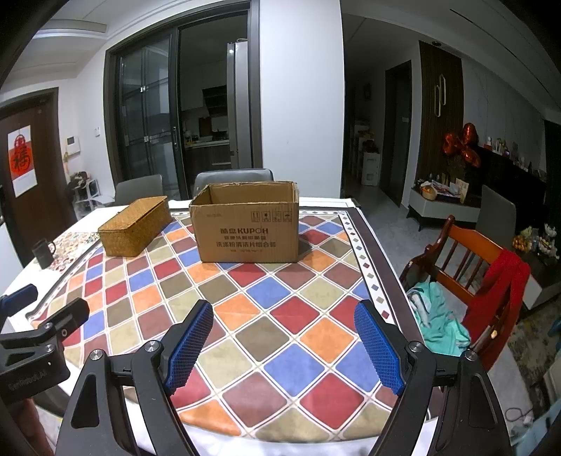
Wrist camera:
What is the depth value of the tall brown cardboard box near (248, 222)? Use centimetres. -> 44
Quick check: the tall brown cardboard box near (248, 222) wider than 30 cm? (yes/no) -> No
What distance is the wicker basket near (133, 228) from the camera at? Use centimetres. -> 50
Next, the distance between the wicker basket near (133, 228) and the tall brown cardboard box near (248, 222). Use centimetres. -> 36
